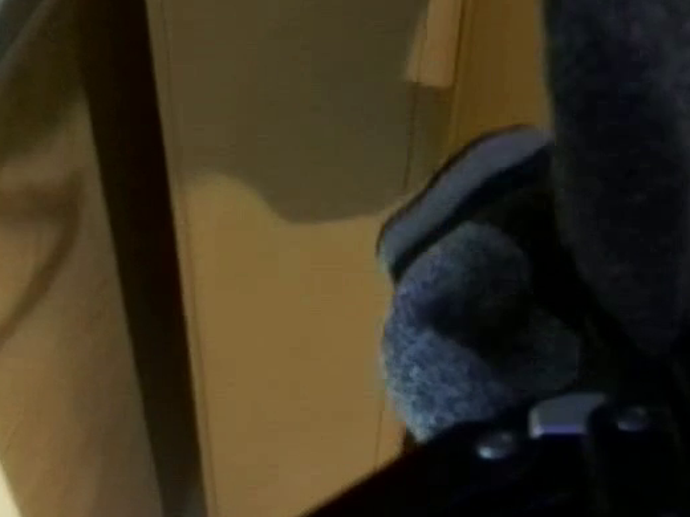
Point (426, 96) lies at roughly 14in from the camera.
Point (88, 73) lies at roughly 20in from the camera.
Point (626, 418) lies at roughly 5in from the camera.
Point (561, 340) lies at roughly 6in from the camera.
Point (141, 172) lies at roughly 25in from the camera.
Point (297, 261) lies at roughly 17in from the camera.
